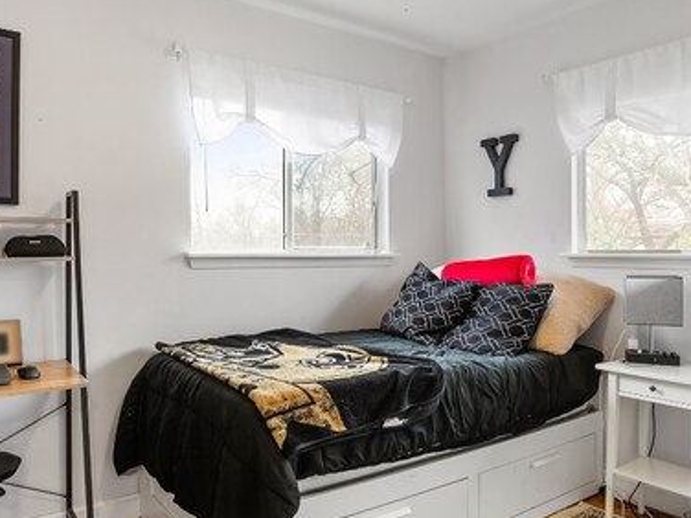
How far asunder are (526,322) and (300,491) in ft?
4.53

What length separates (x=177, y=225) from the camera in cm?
276

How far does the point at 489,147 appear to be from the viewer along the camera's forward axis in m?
3.52

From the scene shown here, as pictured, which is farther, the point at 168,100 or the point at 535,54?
the point at 535,54

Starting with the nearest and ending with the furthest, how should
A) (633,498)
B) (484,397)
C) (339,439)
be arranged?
(339,439) → (484,397) → (633,498)

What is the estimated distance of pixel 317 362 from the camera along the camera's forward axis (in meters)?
2.27

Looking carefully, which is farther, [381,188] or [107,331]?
[381,188]

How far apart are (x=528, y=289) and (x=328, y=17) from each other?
182cm

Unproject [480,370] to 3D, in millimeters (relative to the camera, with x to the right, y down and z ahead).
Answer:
(558, 459, 2403)

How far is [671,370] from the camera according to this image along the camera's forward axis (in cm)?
247

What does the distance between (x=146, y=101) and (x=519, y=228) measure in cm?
215

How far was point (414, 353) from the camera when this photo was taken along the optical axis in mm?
2608

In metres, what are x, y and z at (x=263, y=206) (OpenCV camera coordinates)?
(-0.44, -0.28, 3.13)

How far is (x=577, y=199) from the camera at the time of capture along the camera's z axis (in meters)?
3.13

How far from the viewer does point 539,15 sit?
3.17m

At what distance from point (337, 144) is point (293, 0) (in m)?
0.78

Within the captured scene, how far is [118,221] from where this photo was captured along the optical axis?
2590 mm

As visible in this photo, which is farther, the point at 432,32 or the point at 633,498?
the point at 432,32

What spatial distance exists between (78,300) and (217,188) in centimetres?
92

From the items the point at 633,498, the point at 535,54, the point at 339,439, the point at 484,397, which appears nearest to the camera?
the point at 339,439

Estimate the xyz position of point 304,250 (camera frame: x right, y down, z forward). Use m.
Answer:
(-0.23, -0.05, 3.24)

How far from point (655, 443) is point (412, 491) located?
1383 millimetres

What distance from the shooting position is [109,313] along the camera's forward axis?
2568 mm
